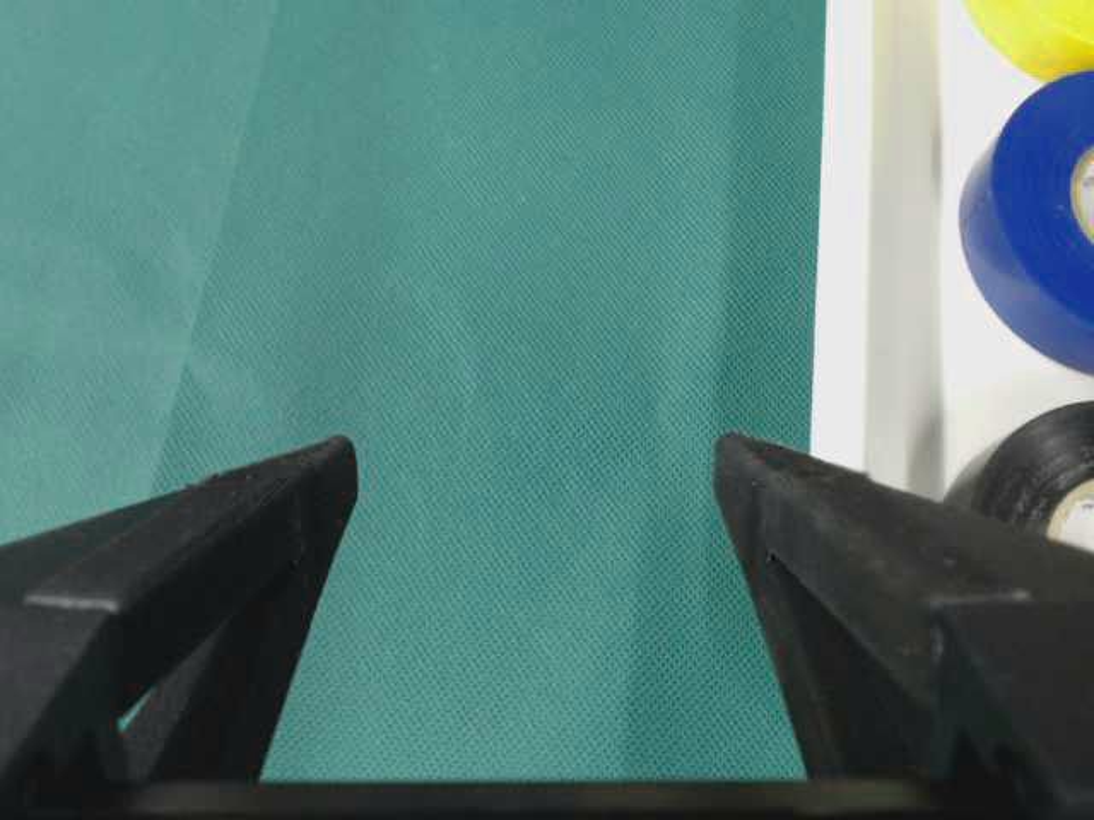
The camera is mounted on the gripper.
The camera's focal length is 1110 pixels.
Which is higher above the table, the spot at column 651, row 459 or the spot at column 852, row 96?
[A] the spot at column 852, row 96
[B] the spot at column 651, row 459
A
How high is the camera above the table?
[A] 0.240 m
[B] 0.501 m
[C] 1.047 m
A
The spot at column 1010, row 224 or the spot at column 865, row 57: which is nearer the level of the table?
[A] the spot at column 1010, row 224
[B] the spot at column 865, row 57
A
